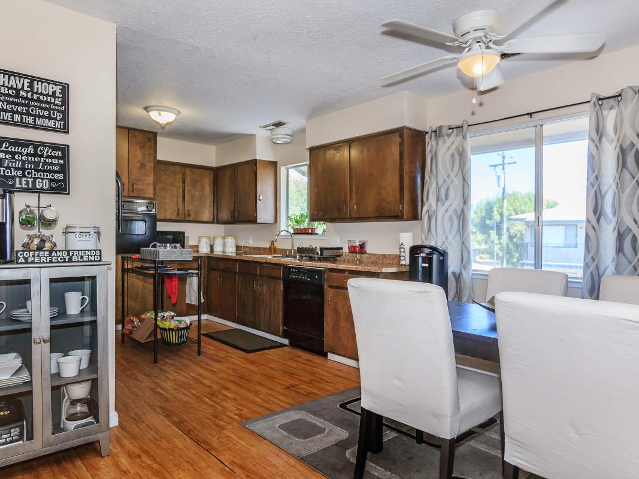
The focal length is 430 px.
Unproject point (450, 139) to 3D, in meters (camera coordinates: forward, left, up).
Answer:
(3.97, -1.21, 0.93)

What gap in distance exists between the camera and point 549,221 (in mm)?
3500

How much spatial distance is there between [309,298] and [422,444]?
205 cm

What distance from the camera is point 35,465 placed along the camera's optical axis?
7.26 feet

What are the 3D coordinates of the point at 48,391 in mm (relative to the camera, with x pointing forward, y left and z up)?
(2165, 1350, -761)

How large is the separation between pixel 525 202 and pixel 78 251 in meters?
3.33

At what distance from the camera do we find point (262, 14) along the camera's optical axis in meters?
2.59

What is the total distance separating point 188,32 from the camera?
9.36 feet

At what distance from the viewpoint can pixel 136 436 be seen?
253 cm

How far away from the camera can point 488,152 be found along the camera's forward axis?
12.9 ft

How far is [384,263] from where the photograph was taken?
447 centimetres

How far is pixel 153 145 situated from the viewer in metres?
5.50

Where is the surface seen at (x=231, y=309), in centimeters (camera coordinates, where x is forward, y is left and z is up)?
(543, 111, -88)

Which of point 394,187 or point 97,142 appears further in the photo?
point 394,187

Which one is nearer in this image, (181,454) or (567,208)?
(181,454)

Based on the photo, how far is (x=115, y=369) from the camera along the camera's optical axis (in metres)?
3.81

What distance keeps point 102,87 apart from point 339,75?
72.0 inches

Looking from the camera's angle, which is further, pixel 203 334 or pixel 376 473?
pixel 203 334

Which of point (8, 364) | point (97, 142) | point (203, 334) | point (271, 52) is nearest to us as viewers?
point (8, 364)

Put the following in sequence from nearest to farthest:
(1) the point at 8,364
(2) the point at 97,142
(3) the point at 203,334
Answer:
(1) the point at 8,364 < (2) the point at 97,142 < (3) the point at 203,334

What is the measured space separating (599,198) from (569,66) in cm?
107

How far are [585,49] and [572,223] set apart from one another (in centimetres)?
152

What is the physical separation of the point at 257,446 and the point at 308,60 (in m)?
2.69
